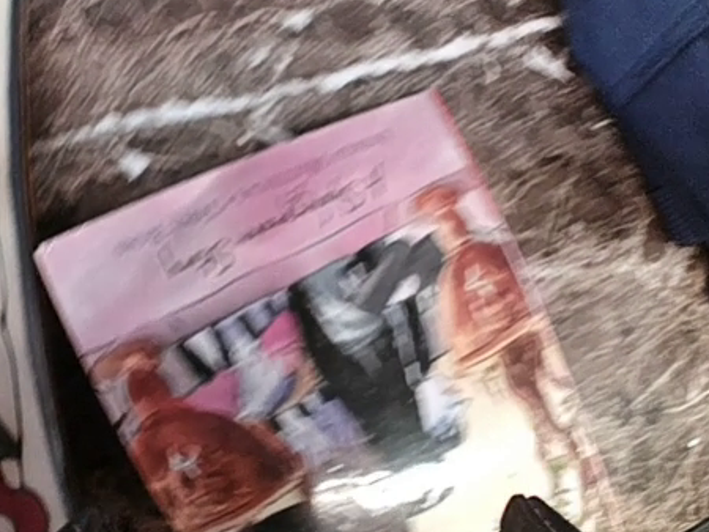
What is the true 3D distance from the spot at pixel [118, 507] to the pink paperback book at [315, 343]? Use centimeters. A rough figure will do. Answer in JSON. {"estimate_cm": 8}
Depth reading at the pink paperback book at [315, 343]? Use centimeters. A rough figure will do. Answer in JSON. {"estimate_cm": 14}
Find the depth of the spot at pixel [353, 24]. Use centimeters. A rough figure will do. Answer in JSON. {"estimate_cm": 17}
